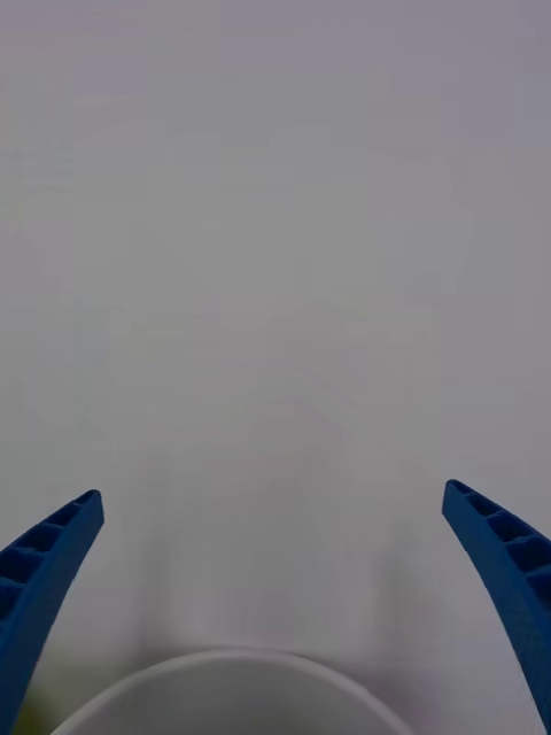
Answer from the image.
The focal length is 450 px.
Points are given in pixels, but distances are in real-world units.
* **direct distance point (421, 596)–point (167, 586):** 14 cm
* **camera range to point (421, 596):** 23 cm
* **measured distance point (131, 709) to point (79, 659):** 5 cm
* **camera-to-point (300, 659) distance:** 24 cm
